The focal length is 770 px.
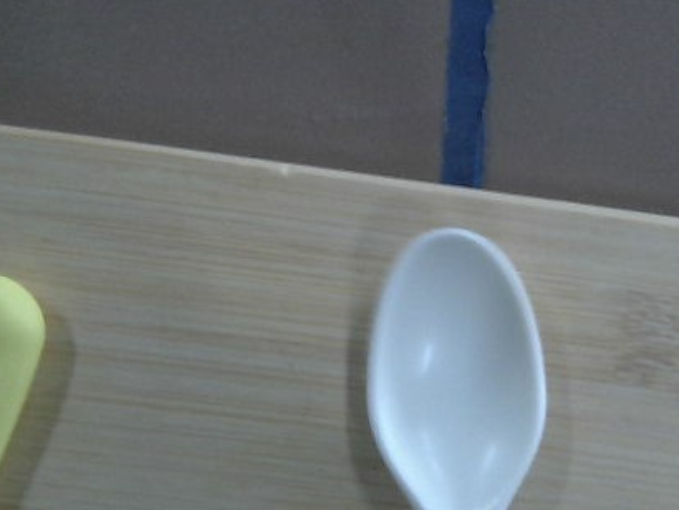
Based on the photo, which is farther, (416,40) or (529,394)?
(416,40)

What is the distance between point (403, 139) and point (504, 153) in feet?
0.075

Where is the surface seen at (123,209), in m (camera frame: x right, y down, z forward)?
(-0.045, -0.009, 0.166)

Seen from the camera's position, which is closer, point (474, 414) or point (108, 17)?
point (474, 414)

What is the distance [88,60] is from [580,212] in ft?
0.366

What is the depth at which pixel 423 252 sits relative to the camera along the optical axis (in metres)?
0.156

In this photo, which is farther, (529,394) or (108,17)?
(108,17)

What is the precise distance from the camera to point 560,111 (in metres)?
0.170

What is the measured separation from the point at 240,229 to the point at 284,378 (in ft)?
0.107

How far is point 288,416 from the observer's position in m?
0.162

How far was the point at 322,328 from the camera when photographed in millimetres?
163

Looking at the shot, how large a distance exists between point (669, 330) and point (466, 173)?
56mm

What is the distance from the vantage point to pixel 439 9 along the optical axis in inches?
6.76

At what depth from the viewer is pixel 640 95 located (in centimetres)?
16.9

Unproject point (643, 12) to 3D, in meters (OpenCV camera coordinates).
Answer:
(0.068, -0.055, 0.169)

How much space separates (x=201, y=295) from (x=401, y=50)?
69mm

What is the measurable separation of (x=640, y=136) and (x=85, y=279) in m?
0.124

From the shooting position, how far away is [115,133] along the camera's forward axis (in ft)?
0.571

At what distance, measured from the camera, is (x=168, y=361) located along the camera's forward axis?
0.164 meters

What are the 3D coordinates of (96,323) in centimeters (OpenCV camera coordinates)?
(-5.0, 1.4, 16.5)

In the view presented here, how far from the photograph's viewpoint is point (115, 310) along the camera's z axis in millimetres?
165
